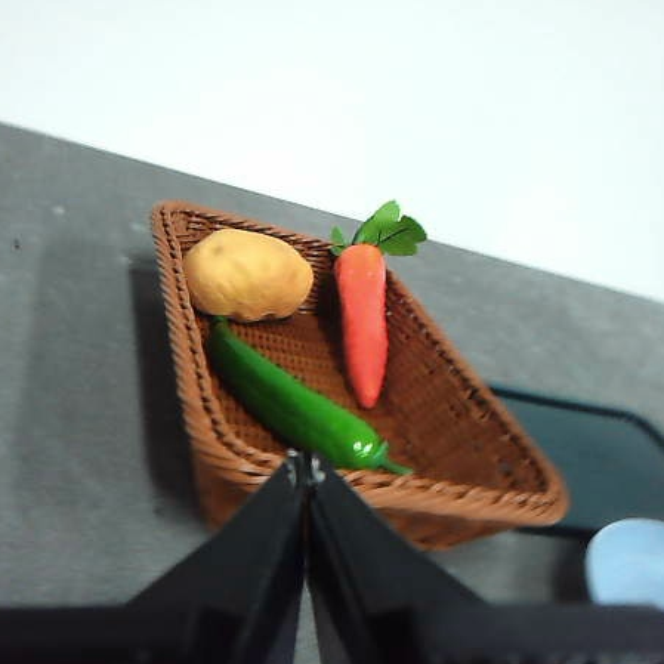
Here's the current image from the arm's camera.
[request] How much space is there between your fingertips and the single pepper at (293, 407)?
[reply] I estimate 22.2 centimeters.
